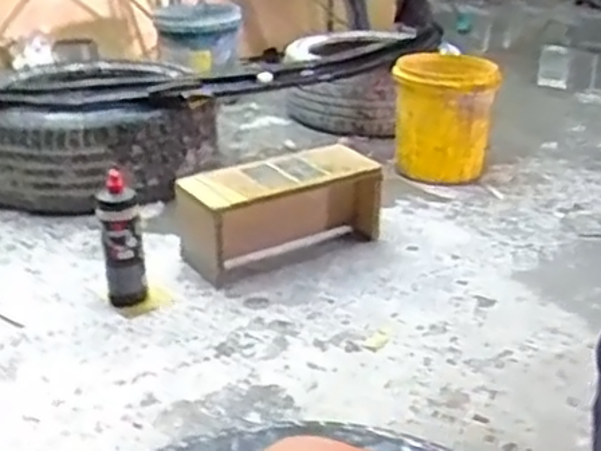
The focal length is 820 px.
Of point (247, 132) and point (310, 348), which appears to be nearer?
point (310, 348)

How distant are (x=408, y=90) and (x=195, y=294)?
33.90 inches

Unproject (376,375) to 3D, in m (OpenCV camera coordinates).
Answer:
(0.137, 0.270, 1.471)

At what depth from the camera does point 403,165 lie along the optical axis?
237.6 centimetres

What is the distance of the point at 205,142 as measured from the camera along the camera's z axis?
2.22 meters

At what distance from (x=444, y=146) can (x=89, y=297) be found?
1.13 meters

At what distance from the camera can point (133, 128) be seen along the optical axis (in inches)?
80.28

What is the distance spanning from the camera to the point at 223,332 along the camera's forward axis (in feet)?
5.22

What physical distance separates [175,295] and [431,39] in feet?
5.14

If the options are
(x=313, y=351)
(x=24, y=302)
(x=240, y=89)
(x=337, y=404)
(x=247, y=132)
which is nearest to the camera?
(x=337, y=404)

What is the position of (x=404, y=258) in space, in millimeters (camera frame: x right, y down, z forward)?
(241, 76, 1884)

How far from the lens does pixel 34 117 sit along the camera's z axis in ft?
6.72

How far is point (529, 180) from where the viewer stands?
2314 millimetres

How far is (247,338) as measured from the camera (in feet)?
5.13

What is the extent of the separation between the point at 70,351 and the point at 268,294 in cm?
41.3

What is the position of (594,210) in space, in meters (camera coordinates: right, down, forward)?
(0.766, -0.040, 2.104)

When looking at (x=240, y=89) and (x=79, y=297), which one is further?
(x=240, y=89)

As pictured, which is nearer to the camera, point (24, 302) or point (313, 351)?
point (313, 351)

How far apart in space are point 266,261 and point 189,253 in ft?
0.56

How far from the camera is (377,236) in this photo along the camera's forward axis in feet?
6.58

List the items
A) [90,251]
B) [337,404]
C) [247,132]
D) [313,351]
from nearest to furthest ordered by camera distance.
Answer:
1. [337,404]
2. [313,351]
3. [90,251]
4. [247,132]

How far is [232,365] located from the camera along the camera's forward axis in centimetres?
149.2

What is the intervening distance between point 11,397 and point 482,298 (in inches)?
36.88
